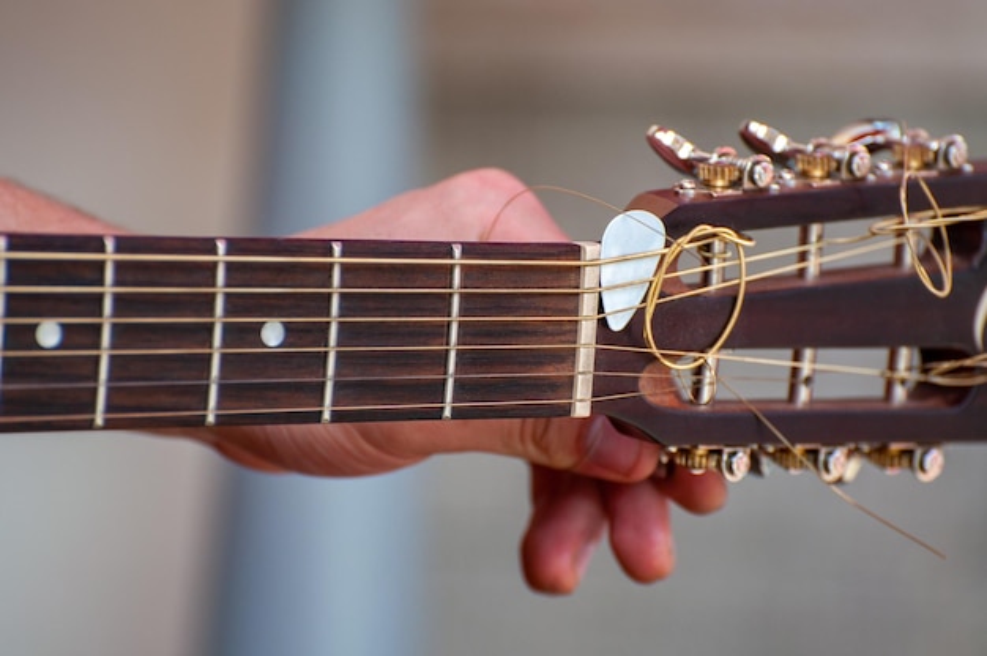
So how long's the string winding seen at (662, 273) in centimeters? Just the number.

4.2

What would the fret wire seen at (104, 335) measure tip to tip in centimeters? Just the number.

4.8

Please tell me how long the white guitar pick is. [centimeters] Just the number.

3.4

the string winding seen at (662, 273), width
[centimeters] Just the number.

2.6

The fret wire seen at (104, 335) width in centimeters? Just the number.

0.3

